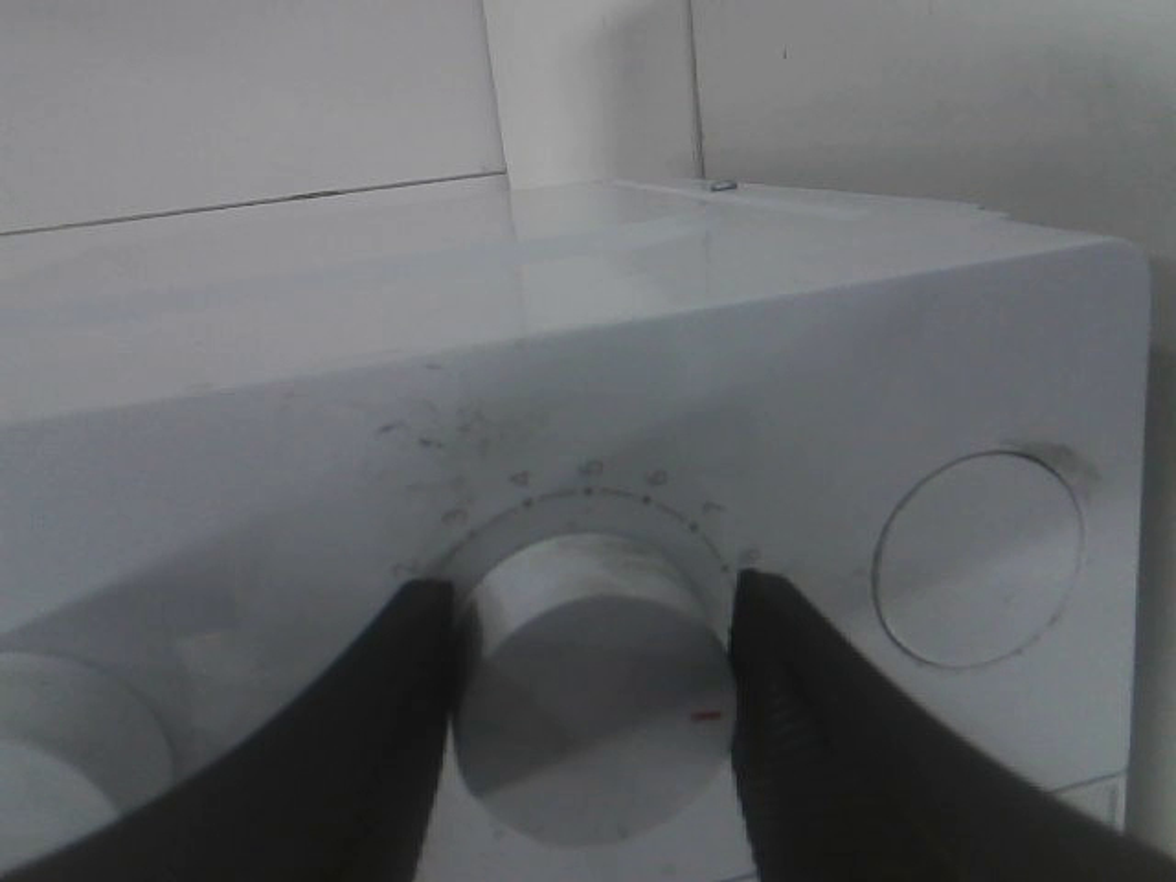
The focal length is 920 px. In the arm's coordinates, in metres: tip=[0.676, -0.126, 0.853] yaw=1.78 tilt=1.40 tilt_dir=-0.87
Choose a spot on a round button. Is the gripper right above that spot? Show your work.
Round button: at (978, 559)
Where the gripper would land: (589, 643)
Offset right in the image ≈ -0.006 m, after correcting for the viewing angle (in raw pixels, the point is right of the landing spot)
Offset up in the image ≈ -0.008 m, after correcting for the viewing angle (in raw pixels, the point is above the landing spot)
Image right, in the arm's axes = (cos(yaw), sin(yaw)) = (cos(1.78), sin(1.78)) = (-0.208, 0.978)
Image up, in the arm's axes = (-sin(yaw), cos(yaw)) = (-0.978, -0.208)
Move = offset right × image right + offset up × image up = -0.006 × (-0.208, 0.978) + (-0.008) × (-0.978, -0.208) = (0.009, -0.004) m
Target = tip + move = (0.676, -0.126) + (0.009, -0.004) = (0.685, -0.130) m
Distance to move = √(0.009² + (-0.004)²) = 0.010 m
Lined up (within 0.02 m)? 0.010 < 0.02, so yes
